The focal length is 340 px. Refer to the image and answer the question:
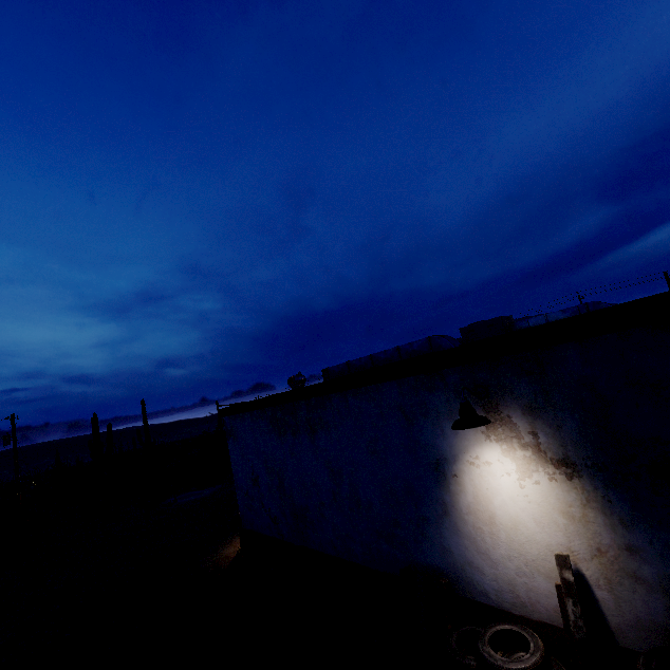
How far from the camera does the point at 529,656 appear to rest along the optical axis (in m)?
3.50

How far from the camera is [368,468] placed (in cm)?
598

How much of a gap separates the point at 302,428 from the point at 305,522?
6.92 ft

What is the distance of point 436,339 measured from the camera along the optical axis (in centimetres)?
825

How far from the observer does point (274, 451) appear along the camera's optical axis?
8.22m

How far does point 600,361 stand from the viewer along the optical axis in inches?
138

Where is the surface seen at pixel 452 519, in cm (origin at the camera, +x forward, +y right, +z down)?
(484, 169, 265)

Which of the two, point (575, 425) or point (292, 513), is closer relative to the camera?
point (575, 425)

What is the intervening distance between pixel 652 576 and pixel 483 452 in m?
1.82

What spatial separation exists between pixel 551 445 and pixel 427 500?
2.07 m

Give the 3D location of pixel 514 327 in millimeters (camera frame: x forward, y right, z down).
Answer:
(10508, 5567, -234)

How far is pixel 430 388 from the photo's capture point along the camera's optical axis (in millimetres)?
4976

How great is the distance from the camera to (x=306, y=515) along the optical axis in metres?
7.39

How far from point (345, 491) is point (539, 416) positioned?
3914 millimetres

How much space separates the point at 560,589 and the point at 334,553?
419 cm

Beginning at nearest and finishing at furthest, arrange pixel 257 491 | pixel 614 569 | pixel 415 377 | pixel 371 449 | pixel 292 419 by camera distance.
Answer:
pixel 614 569 → pixel 415 377 → pixel 371 449 → pixel 292 419 → pixel 257 491

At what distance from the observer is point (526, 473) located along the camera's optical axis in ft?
13.4

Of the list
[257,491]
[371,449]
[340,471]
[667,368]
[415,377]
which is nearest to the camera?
[667,368]

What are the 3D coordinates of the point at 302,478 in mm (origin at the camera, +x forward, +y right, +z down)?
(7430, -708, 3156)

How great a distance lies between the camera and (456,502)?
479 cm

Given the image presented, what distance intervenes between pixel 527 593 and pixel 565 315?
25.3 ft

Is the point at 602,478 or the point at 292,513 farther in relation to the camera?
the point at 292,513
